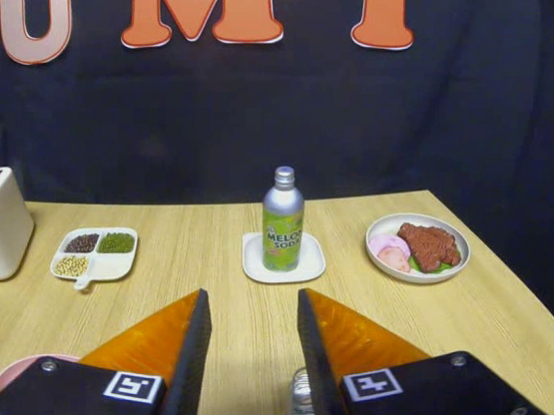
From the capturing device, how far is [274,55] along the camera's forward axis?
0.612m

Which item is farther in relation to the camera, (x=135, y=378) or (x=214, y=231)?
(x=214, y=231)

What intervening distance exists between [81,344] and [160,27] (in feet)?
2.256

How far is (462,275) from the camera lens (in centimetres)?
49.5

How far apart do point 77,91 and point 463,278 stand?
0.923m

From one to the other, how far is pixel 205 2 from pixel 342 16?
0.293 m

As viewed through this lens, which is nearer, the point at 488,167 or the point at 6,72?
the point at 6,72

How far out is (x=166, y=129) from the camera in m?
0.699

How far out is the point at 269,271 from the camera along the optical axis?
0.530 metres

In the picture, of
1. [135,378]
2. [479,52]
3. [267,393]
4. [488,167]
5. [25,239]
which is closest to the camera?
[135,378]

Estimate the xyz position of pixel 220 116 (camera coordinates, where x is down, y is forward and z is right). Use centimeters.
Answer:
(-23.0, 68.9, -12.5)

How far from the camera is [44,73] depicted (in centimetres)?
58.1

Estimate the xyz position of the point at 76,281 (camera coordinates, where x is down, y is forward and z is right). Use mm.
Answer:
(160, 473, -336)

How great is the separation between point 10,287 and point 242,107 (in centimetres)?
63.9

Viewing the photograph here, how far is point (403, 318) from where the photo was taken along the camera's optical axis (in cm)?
43.3

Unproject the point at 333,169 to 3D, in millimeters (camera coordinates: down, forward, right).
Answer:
(-106, 793, 141)

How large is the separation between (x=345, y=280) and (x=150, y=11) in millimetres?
705

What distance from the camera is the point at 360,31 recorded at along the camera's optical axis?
587mm

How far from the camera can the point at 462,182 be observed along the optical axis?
83.9 centimetres

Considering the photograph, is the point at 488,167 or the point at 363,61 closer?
the point at 363,61

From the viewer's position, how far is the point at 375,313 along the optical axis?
0.446 meters

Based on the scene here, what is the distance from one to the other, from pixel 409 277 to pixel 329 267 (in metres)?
0.135

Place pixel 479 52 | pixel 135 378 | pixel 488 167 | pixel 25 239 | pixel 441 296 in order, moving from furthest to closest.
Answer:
pixel 488 167, pixel 479 52, pixel 25 239, pixel 441 296, pixel 135 378
